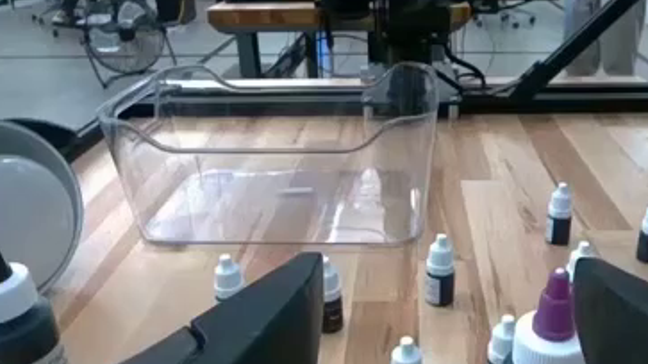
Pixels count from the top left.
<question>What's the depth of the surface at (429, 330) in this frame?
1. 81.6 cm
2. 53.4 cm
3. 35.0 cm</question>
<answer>3</answer>
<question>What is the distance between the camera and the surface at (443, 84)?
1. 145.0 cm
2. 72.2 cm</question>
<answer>2</answer>
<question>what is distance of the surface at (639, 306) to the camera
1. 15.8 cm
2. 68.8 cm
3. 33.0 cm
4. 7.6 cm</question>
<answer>4</answer>
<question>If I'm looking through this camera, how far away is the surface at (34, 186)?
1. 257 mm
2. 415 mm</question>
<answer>2</answer>
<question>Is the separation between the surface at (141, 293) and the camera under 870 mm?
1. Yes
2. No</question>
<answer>1</answer>
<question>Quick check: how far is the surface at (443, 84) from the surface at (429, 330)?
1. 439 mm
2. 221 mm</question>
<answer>1</answer>
